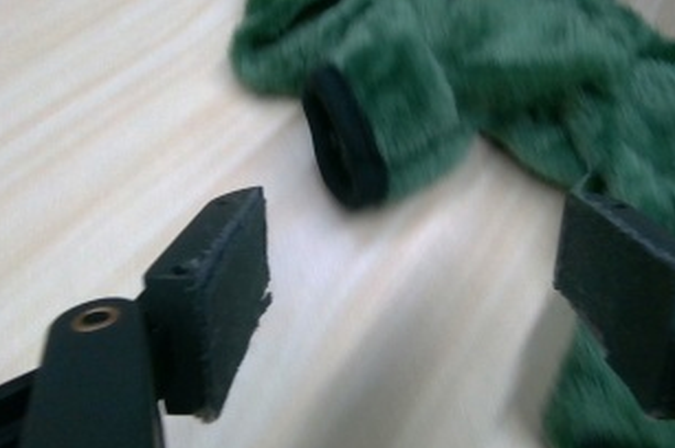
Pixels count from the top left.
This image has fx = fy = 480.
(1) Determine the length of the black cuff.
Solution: 4.6 centimetres
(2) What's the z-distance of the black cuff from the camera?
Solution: 15.0 centimetres
